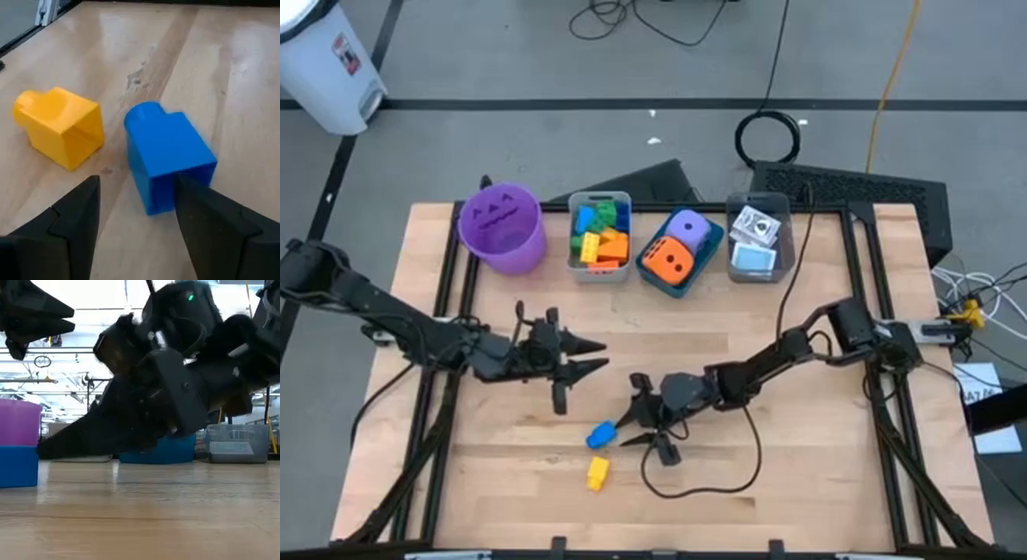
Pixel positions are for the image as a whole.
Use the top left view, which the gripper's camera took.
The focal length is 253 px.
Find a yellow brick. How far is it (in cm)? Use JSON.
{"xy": [60, 126], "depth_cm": 13.4}
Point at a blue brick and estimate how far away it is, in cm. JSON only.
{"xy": [167, 159], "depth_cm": 11.0}
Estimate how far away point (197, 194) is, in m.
0.082
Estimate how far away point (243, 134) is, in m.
0.162
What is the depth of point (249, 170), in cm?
14.1
